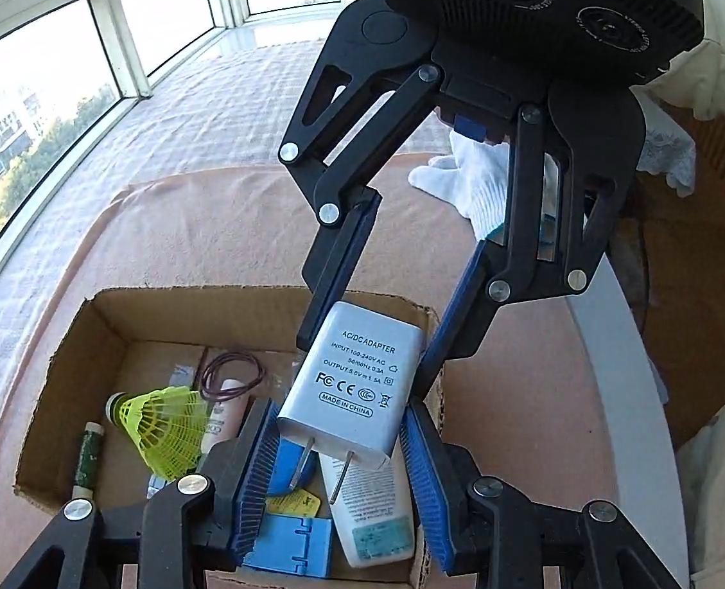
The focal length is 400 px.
Can you tell how far the surface at x=197, y=392 is from the camera?
(A) 9 inches (B) 19 inches
Answer: (A) 9 inches
From this vantage point, how far off is the surface at x=24, y=135?
(A) 18 inches (B) 32 inches
Answer: (A) 18 inches
What's the distance between the surface at x=331, y=74 and the surface at x=313, y=391? Roughly is fine.
Answer: 4 inches
Need depth of the surface at x=313, y=391 from the camera.
(A) 4 inches (B) 3 inches
Answer: (A) 4 inches
camera to the surface at x=261, y=34 distance pls
(A) 19 inches (B) 40 inches
Answer: (B) 40 inches
What depth does the camera see the surface at x=311, y=23 at?
(A) 62 inches (B) 41 inches (C) 95 inches (D) 144 inches
Answer: (B) 41 inches
